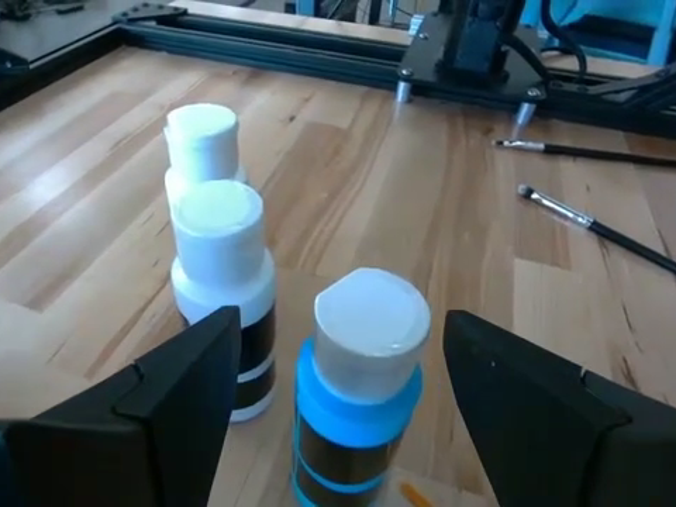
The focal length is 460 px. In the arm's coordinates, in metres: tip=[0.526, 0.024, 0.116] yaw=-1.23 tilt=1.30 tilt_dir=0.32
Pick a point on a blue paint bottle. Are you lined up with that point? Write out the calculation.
Blue paint bottle: at (364, 380)
Where the gripper would land, going straight down: (344, 336)
Offset right in the picture: about 0.004 m
Offset up in the picture: about -0.010 m
Picture right, in the arm's axes = (cos(yaw), sin(yaw)) = (cos(-1.23), sin(-1.23)) = (0.334, -0.942)
Picture up, in the arm's axes = (-sin(yaw), cos(yaw)) = (0.942, 0.334)
Move = offset right * picture right + offset up * picture up = 0.004 * (0.334, -0.942) + (-0.010) * (0.942, 0.334) = (-0.008, -0.007) m
Target = tip + move = (0.526, 0.024) + (-0.008, -0.007) = (0.518, 0.017) m
Length of the move = sqrt((-0.008)^2 + (-0.007)^2) = 0.011 m
Lined up (within 0.02 m)? 0.011 < 0.02, so yes
